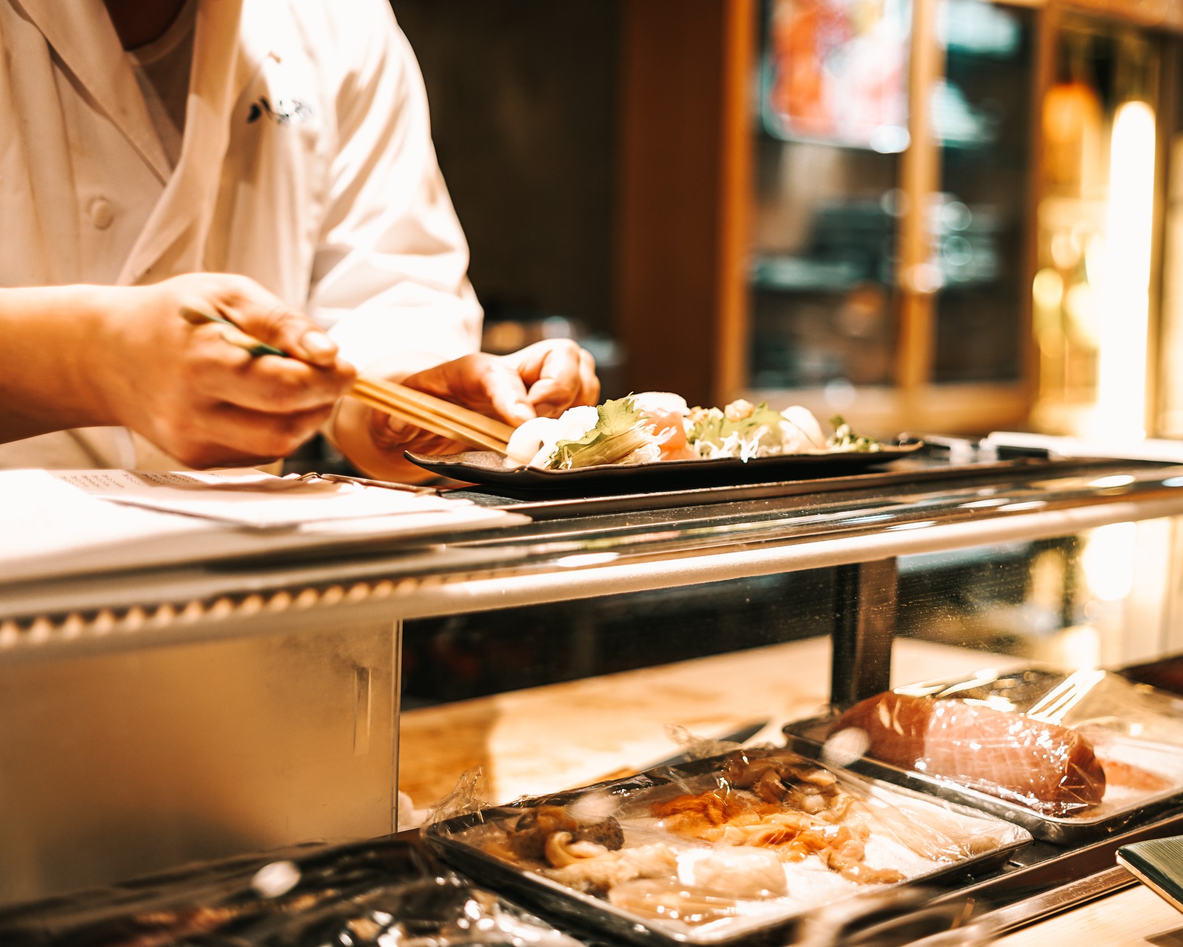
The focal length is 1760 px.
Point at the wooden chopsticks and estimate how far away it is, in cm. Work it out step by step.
Position in the image: (387, 394)
Endpoints: (178, 314), (508, 444)
Span in the image = √((508 − 178)² + (444 − 314)²) = 355 px
Actual span ≈ 20.1 cm
Distance = focal length × actual span / span in the image = 1760 × 20.1 / 355 = 99.7 cm
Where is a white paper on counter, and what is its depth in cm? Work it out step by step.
Position in the image: (250, 496)
Endpoints: (51, 471), (456, 507)
Span in the image = √((456 − 51)² + (507 − 471)²) = 407 px
Actual span ≈ 21.8 cm
Distance = focal length × actual span / span in the image = 1760 × 21.8 / 407 = 94.3 cm
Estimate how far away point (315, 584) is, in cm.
83.6
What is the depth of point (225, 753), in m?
0.937
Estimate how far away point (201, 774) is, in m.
0.932
